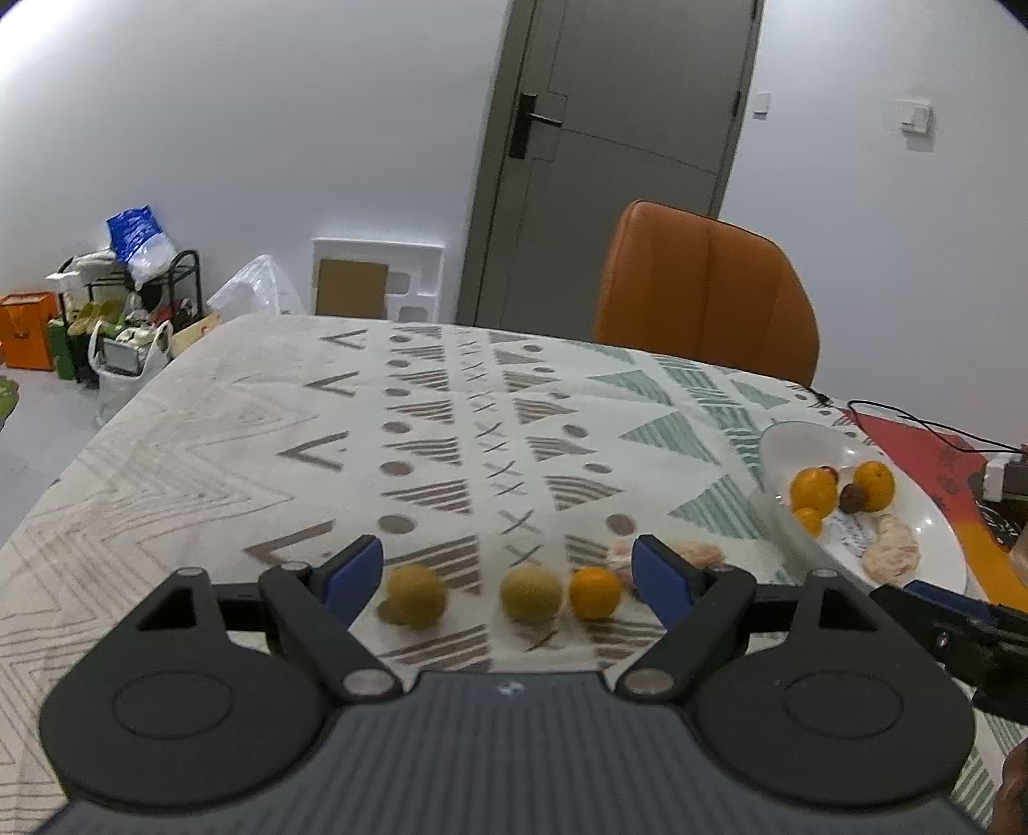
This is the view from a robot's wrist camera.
> With the white plate at (794, 444) as the reference, is the small yellow fruit at (594, 593) to its left or right in the image?
Left.
> The small yellow fruit at (594, 593) doesn't move. Which direction in the frame, up or down, does the white plate at (794, 444) have to travel to reach it?
Down.
> Does sliding the white plate at (794, 444) across to the yellow-green round fruit at (530, 593) bring it closer to the camera or take it farther from the camera?
Closer.
> Which direction, right or left, would a robot push the white plate at (794, 444) to get it to the yellow-green round fruit at (530, 593)?
Left.
> is the yellow-green round fruit at (530, 593) less than 1.6cm across
(Y/N)
N.
> is the small yellow fruit at (594, 593) farther from the camera than the white plate at (794, 444) or closer? one word please
Closer.
> To drag the white plate at (794, 444) across to the yellow-green round fruit at (530, 593), does it go up or down in the image?
Down.
